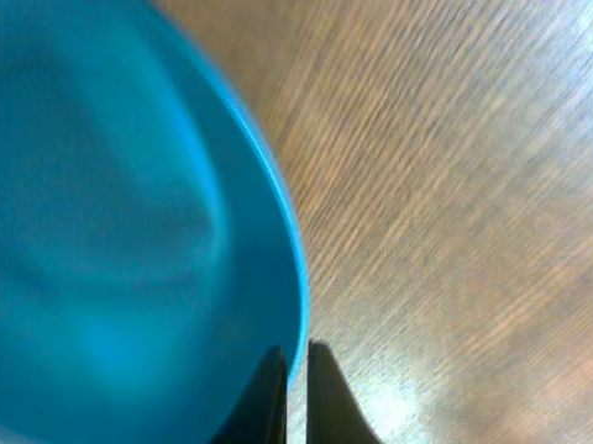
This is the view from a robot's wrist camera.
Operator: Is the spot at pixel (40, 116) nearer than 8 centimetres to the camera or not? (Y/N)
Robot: N
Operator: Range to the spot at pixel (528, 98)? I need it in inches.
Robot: 4.8 inches
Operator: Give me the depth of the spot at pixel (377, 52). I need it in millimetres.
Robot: 123 millimetres
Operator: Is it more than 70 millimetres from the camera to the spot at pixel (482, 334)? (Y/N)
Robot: Y
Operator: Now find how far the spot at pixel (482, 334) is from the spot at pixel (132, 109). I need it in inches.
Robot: 6.4 inches
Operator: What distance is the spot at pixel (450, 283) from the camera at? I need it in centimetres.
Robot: 15.6 centimetres
